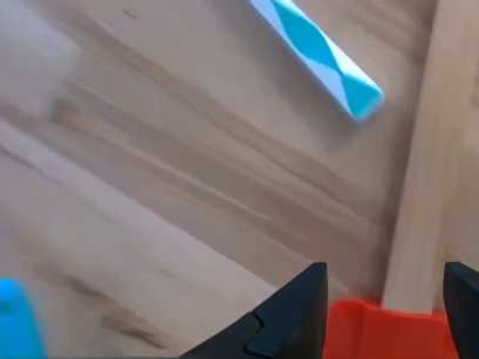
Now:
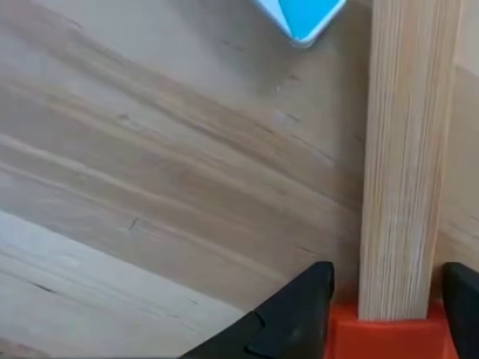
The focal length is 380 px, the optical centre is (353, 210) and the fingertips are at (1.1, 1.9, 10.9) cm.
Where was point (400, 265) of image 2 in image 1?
[417, 269]
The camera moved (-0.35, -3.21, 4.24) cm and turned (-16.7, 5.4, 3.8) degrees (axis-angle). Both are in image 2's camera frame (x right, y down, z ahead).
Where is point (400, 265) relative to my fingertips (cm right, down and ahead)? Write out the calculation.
In image 1: (417, 269)
Lens distortion: small
Corrected for the turn = (417, 269) rotated by (16.7, -5.4, -3.8) degrees = (380, 154)
Disparity in y = 154 - 265 = -111 px
Pixels from centre = 154 - 210 = -56 px
Depth = (focal length * move down - pixels from centre * move ahead) / disparity = (380 * (-3.21) - (-56) * 4.24) / (-111) = (-1219.8 - (-237.44)) / (-111) = -982.36 / (-111) = 8.9 cm
Right of the camera = (x - centre x) * depth / focal length = (400 - 353) * 8.9 / 380 = 1.1 cm
Down from the camera = (y - centre y) * depth / focal length = (265 - 210) * 8.9 / 380 = 1.3 cm
Offset = (right, down, depth) - fingertips = (1.1, 1.3, 8.9) - (1.1, 1.9, 10.9) = (0.0, -0.6, -2.0) cm
Is that point where the fingertips would close? maybe
